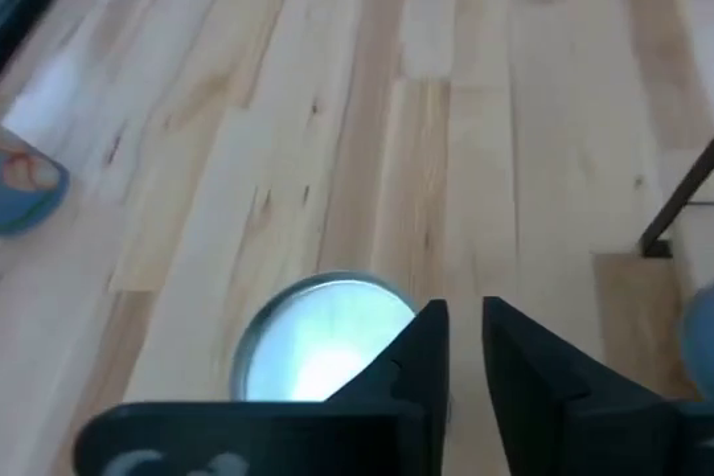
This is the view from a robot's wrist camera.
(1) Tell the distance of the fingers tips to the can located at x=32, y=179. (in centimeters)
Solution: roughly 33.0 cm
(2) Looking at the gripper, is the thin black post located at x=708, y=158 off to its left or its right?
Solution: The answer is right.
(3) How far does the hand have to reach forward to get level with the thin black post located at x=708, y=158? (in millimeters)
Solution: About 81 mm along the axis.
